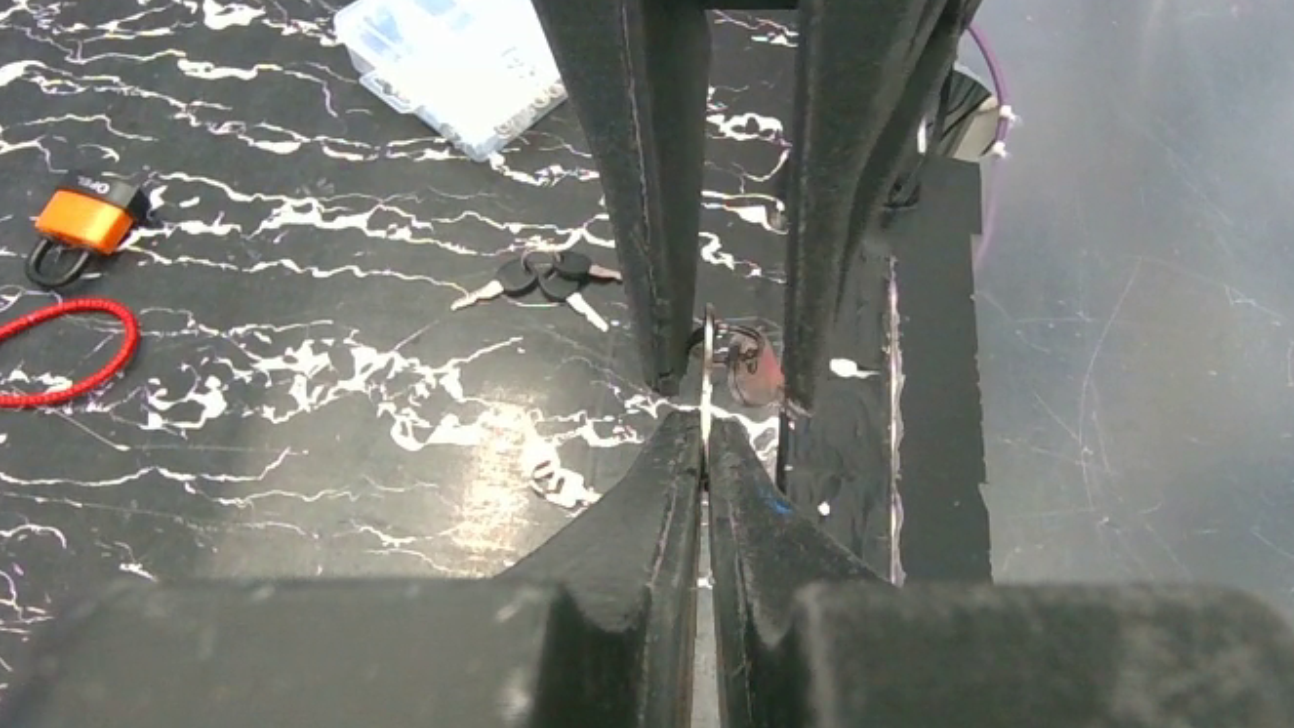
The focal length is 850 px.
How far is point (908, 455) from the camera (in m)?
0.49
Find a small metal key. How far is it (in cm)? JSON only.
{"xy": [561, 287], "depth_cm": 51.6}
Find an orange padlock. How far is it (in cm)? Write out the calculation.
Pixel: (94, 209)
Opposite edges: (29, 277), (124, 182)
Span in pixels = sqrt((124 - 29)^2 + (277 - 182)^2) = 134 px
Physical span ≈ 7.6 cm
Distance from the camera = focal length * physical span / span in pixels = 850 * 7.6 / 134 = 48.2 cm
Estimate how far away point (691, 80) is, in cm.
14.6
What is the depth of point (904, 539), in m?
0.47
